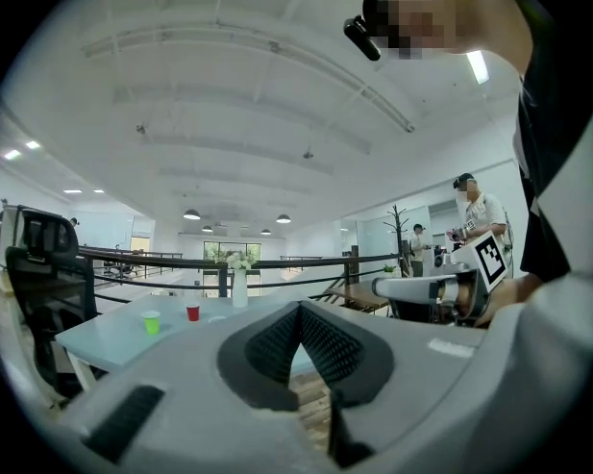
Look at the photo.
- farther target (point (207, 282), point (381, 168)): point (207, 282)
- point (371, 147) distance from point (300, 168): 2.12 m
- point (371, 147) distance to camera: 3.11 m
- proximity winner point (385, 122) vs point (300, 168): point (385, 122)
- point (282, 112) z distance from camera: 2.27 m
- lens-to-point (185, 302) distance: 0.78 m
